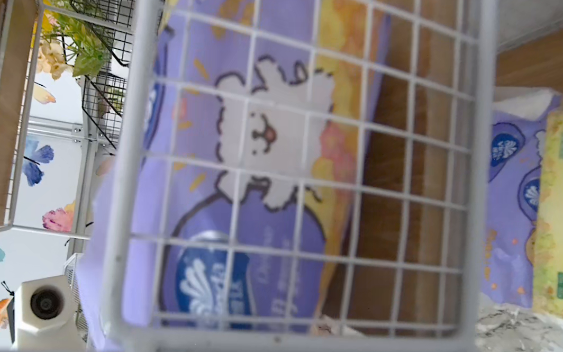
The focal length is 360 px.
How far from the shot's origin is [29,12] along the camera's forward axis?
0.901 ft

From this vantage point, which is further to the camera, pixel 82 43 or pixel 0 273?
pixel 0 273

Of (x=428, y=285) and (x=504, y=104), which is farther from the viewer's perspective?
(x=504, y=104)

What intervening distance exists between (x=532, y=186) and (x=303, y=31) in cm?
24.9

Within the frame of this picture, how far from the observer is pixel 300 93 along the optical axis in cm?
7.4

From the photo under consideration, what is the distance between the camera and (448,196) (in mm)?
92

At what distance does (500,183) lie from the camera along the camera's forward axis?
0.936ft

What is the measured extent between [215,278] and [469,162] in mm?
65

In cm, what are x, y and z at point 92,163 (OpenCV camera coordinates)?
(-46.6, -3.0, 80.0)

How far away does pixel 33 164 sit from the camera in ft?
2.471

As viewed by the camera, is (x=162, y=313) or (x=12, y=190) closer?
(x=162, y=313)

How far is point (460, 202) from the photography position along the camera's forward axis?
0.092 metres

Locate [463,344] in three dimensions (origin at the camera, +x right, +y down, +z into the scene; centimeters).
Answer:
(3.9, 3.5, 8.7)

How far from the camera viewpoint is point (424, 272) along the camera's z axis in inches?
3.50

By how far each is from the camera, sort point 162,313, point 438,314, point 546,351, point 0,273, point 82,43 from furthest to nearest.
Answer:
point 0,273 > point 82,43 > point 546,351 > point 438,314 > point 162,313

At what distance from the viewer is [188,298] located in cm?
6.0

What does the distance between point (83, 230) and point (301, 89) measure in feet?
2.715

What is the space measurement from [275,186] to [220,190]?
0.036 ft

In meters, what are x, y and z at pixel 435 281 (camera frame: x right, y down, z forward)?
(0.033, 0.023, 0.089)

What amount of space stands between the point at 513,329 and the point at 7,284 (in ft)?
2.810

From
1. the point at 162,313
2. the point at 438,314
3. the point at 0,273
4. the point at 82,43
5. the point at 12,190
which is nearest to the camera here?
the point at 162,313

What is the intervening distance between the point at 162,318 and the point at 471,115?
0.081 metres

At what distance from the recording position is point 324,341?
71 mm
